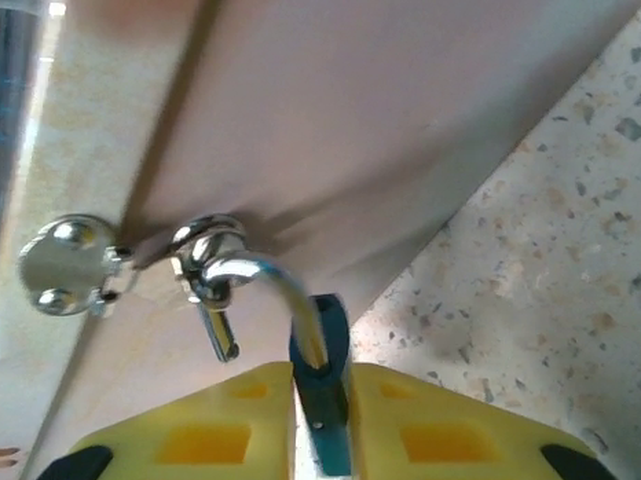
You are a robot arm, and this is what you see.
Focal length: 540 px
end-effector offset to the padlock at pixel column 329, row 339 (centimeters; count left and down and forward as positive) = [-0.1, -0.6, +0.6]
